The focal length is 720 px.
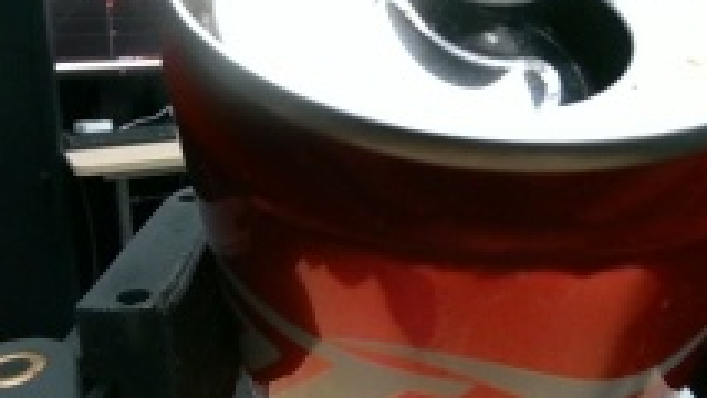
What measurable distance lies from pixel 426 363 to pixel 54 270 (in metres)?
1.555

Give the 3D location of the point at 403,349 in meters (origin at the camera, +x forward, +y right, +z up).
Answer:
(0.063, 0.004, -0.013)

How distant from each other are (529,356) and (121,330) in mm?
39

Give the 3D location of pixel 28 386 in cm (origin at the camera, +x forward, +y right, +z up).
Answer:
(6.7, -3.0, -1.7)

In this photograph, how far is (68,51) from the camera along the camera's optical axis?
1571 mm

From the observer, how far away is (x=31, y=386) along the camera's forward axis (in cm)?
6.7

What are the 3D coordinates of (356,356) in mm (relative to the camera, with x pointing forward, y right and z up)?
(66, 0, -14)

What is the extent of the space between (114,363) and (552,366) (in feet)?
0.139

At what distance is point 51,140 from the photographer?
1.411 m

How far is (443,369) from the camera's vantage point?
0.208ft

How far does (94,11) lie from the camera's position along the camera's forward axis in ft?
5.194

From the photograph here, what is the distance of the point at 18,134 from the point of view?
141.4cm

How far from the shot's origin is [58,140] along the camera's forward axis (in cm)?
141.3

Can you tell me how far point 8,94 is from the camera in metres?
1.396

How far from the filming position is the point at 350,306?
2.44 inches
